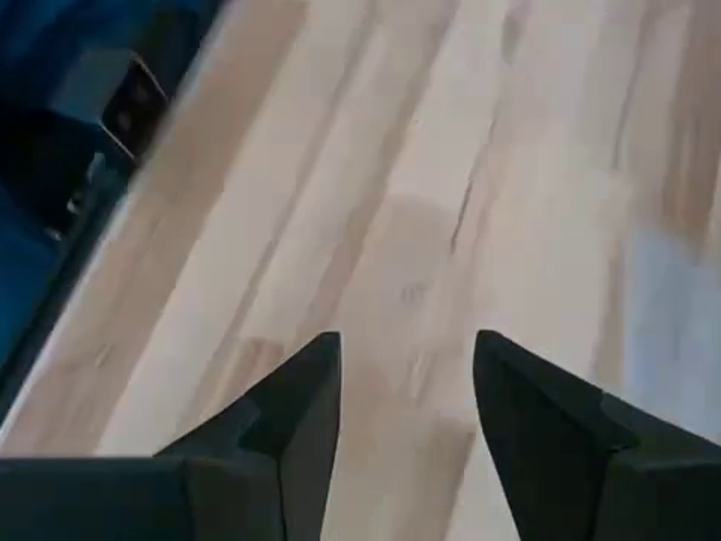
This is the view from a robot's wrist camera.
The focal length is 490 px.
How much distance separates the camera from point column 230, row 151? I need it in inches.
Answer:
11.1in
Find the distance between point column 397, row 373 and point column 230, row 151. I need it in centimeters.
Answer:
15.7cm
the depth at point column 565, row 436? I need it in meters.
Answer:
0.067m
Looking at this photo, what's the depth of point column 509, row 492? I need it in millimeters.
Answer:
86mm
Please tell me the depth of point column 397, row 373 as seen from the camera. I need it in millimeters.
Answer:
242mm
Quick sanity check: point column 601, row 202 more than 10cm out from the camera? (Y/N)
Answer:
Y
